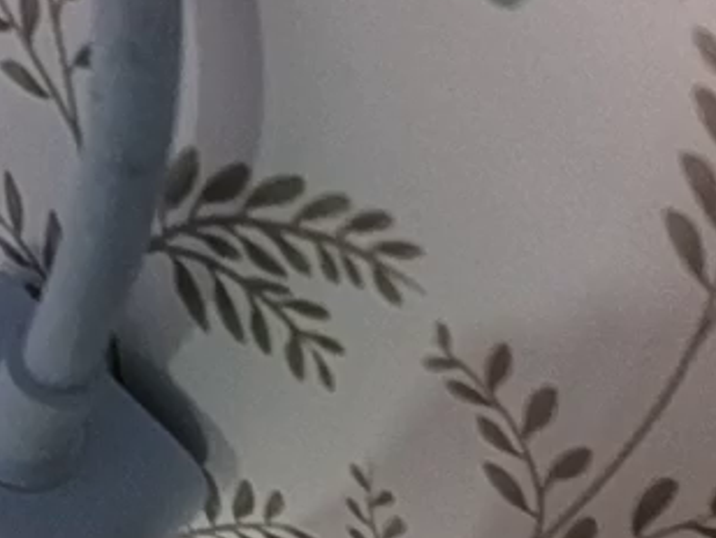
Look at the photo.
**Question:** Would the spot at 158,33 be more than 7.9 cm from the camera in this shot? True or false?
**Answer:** False

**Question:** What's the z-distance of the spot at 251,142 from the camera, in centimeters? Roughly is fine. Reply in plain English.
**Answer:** Seen from the camera, the spot at 251,142 lies at a depth of 7 cm.

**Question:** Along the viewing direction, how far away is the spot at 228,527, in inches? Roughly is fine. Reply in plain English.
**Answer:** The spot at 228,527 lies at roughly 4 in from the camera.

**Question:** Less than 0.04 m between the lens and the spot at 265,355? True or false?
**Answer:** False

